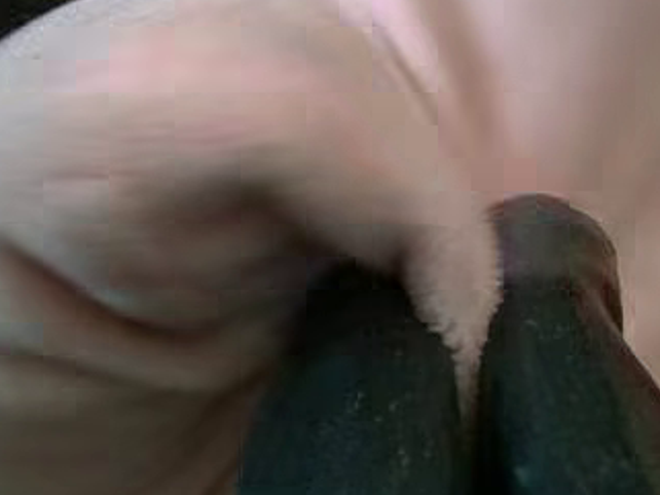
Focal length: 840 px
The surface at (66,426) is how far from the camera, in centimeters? 7.8
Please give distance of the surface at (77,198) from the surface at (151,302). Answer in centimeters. 1.2
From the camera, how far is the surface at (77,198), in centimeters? 6.2
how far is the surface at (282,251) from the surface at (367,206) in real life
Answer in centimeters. 0.9
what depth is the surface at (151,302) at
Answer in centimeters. 7.0
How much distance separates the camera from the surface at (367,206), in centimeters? 6.6
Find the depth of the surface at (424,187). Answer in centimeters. 6.7
